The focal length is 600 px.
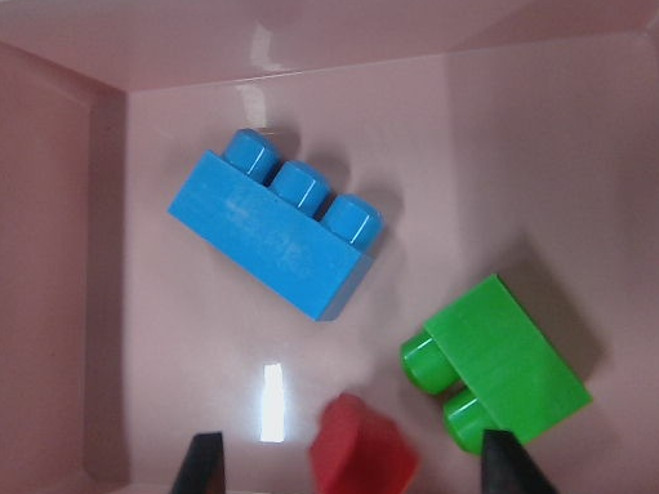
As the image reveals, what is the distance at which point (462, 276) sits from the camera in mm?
291

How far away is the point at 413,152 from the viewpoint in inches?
11.85

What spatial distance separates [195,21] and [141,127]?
0.091 meters

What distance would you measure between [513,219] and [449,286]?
4.4 cm

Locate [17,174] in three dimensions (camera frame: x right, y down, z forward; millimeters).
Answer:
(-157, -36, 296)

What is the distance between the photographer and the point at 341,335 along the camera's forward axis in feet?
0.994

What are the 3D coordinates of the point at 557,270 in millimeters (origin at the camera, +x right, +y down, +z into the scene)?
(105, 11, 281)

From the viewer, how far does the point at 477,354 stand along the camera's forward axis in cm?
25.3

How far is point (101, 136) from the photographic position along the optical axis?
1.133 feet

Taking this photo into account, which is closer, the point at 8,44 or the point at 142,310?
the point at 8,44

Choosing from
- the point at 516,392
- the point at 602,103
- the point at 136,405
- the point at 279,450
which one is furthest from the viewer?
the point at 136,405

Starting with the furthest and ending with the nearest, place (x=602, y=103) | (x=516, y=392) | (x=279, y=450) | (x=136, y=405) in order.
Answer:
(x=136, y=405), (x=279, y=450), (x=602, y=103), (x=516, y=392)

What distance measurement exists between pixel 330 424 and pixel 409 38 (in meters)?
0.189

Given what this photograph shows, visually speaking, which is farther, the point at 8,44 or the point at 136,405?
the point at 136,405

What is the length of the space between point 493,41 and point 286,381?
0.196m

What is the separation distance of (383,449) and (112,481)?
15.9 cm

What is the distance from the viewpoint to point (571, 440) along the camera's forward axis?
0.274 meters

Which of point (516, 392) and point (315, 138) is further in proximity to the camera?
point (315, 138)

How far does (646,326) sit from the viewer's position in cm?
27.0

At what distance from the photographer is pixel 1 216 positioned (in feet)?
0.934

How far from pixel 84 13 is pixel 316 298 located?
0.163m

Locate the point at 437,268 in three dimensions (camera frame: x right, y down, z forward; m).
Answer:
(0.053, 0.011, 0.294)

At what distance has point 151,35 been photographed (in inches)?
11.06
